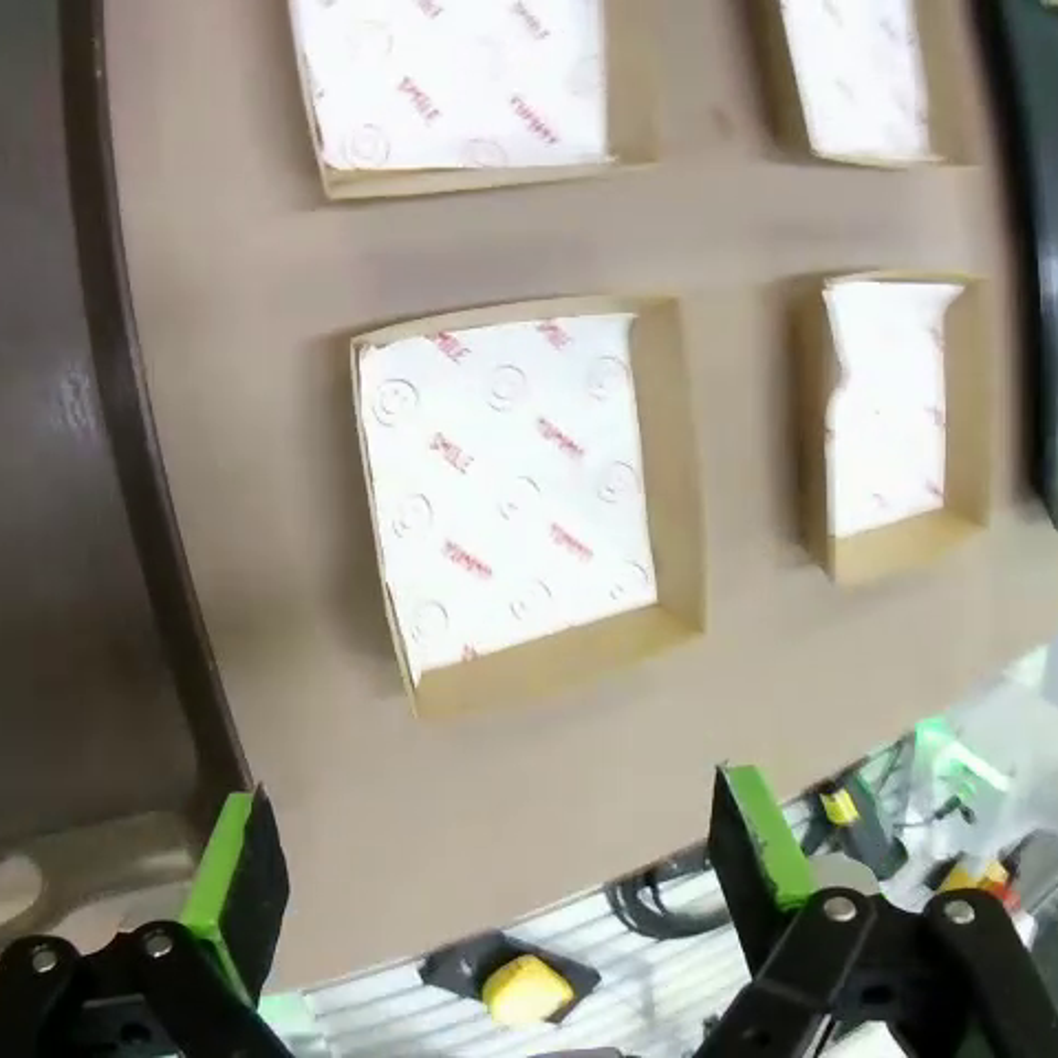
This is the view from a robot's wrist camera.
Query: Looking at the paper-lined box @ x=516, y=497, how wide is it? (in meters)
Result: Roughly 0.135 m
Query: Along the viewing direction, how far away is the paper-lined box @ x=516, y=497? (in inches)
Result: Roughly 12.6 in
